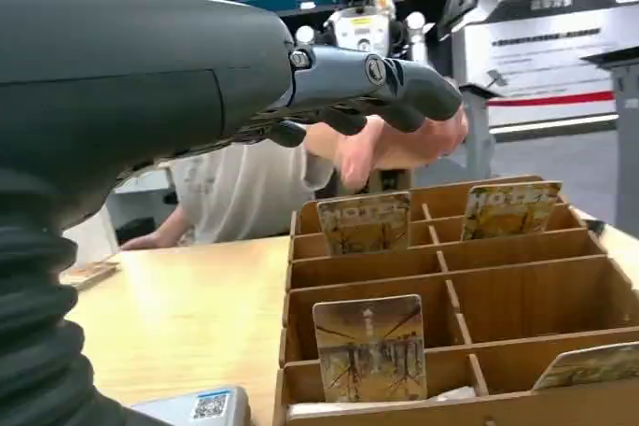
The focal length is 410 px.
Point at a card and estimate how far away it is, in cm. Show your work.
Location: (370, 331)
Endpoints: (319, 354), (423, 346)
Apparent size = sqrt((423 - 319)^2 + (354 - 346)^2) = 104 px
Real size ≈ 4.8 cm
Depth = focal length * real size / apparent size = 410 * 4.8 / 104 = 18.9 cm
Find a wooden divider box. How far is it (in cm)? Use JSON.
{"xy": [529, 296], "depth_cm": 22.7}
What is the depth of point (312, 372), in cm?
19.4
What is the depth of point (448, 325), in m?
0.229
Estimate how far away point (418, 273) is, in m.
0.248
